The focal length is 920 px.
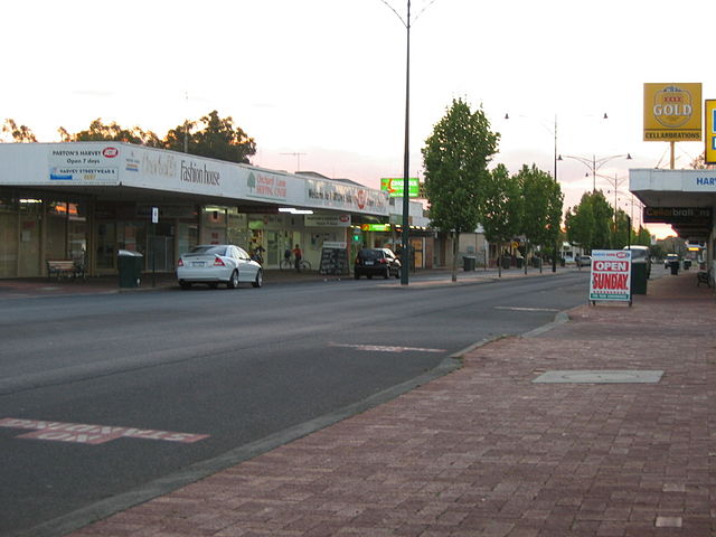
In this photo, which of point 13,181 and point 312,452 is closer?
point 312,452

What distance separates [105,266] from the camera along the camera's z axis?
4153 centimetres

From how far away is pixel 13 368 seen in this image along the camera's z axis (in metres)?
10.7

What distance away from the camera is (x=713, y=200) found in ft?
126

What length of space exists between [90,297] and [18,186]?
9.72 metres

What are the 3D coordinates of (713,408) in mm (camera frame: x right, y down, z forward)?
(3108, 1228, 8047)

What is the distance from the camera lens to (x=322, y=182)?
161 ft

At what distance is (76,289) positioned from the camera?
2906cm

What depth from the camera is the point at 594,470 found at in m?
5.82

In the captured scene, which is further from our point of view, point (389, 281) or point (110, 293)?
point (389, 281)

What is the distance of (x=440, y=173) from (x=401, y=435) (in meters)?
37.4

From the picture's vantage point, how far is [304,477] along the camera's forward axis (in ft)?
18.9

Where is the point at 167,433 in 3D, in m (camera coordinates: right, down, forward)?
(-1.53, 1.32, 7.37)

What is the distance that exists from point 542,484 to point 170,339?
956 cm

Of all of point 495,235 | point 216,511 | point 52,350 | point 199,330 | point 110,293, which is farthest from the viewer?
point 495,235

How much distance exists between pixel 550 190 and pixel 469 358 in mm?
57669

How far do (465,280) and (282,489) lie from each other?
41.5m

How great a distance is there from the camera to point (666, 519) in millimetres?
4707

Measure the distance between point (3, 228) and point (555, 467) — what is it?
1228 inches

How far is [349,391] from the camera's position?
382 inches

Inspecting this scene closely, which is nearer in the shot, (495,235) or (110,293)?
(110,293)

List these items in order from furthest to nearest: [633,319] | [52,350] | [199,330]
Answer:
[633,319] > [199,330] > [52,350]

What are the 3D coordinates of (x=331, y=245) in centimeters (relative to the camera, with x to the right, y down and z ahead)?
(-142, -124, 4956)
